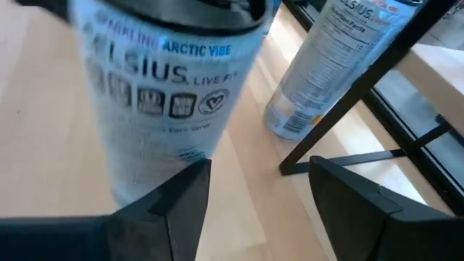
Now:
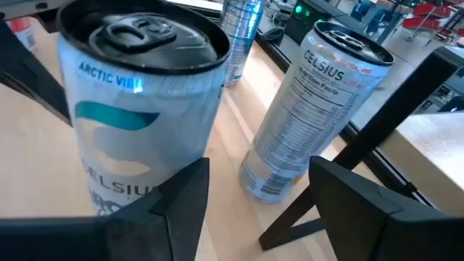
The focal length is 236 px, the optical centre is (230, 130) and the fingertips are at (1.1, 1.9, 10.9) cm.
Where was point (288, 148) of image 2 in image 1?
[313, 86]
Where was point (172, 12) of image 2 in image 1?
out of view
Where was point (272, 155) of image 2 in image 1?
[298, 93]
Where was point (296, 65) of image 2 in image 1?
[329, 7]
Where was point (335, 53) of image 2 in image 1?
out of view
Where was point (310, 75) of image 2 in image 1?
[341, 13]
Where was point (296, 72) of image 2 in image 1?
[328, 13]
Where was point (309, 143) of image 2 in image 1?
[332, 80]
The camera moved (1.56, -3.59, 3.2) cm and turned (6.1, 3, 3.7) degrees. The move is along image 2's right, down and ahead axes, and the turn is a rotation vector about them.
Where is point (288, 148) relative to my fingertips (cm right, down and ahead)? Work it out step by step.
In image 1: (313, 86)
Lens distortion: small
With the camera's turn undone = (313, 86) rotated by (-6.1, -3, -3.7) degrees = (296, 107)
Shift in y = 107 - 148 = -41 px
Pixels from centre = 107 - 130 = -23 px
Depth = (focal length · move down - pixels from centre · move ahead) / shift = (236 · (-3.59) - (-23) · 3.2) / (-41) = (-847.24 - (-73.6)) / (-41) = -773.64 / (-41) = 18.9 cm
Right of the camera = (x - centre x) · depth / focal length = (288 - 230) · 18.9 / 236 = 4.6 cm
Down from the camera = (y - centre y) · depth / focal length = (148 - 130) · 18.9 / 236 = 1.4 cm
Offset = (right, down, depth) - fingertips = (4.6, 1.4, 18.9) - (1.1, 1.9, 10.9) = (3.5, -0.5, 8.0) cm
Would the fingertips close on that exact spot? no
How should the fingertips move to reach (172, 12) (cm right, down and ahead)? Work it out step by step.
In image 1: out of view, so can't triangulate
Depth ≈ 9.8 cm
Right of the camera = (x - centre x) · depth / focal length = (172 - 230) · 9.8 / 236 = -2.4 cm
Down from the camera = (y - centre y) · depth / focal length = (12 - 130) · 9.8 / 236 = -4.9 cm
Offset = (right, down, depth) - fingertips = (-2.4, -4.9, 9.8) - (1.1, 1.9, 10.9) = (-3.5, -6.8, -1.1) cm
Would the fingertips close on that exact spot? no
